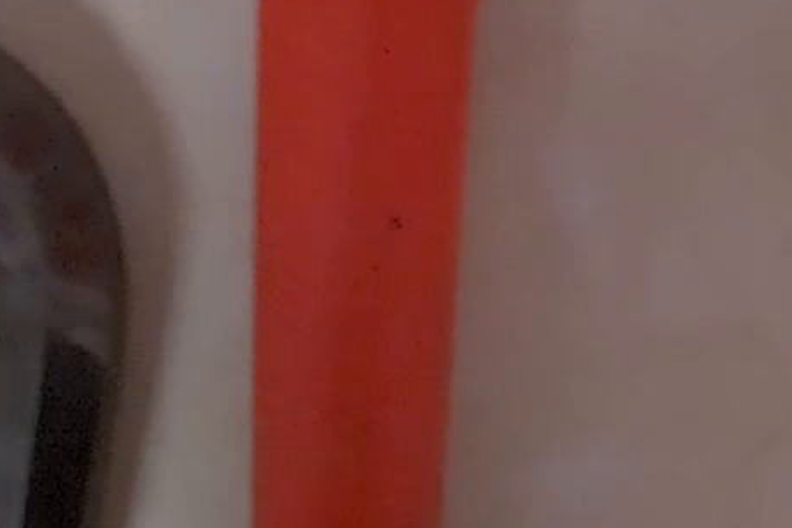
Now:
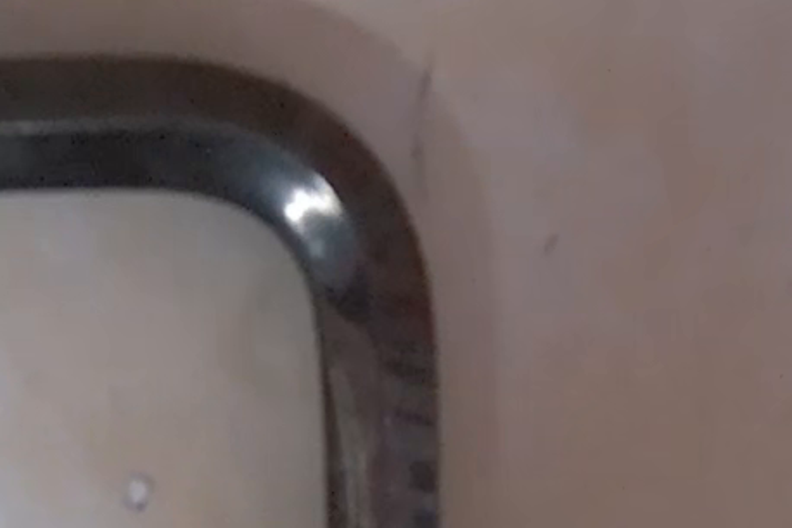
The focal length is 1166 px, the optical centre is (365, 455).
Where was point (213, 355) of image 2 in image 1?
out of view
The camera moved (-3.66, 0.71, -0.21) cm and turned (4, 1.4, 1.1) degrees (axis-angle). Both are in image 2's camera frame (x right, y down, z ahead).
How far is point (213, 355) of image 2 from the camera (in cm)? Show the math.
In image 1: out of view, so can't triangulate
Depth by eye ≈ 8.5 cm
